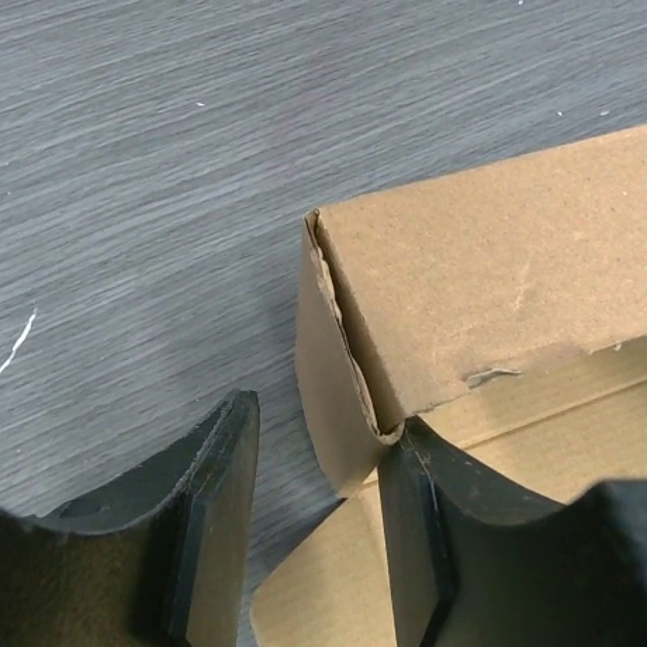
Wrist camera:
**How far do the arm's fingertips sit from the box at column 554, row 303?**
The gap is 67 mm.

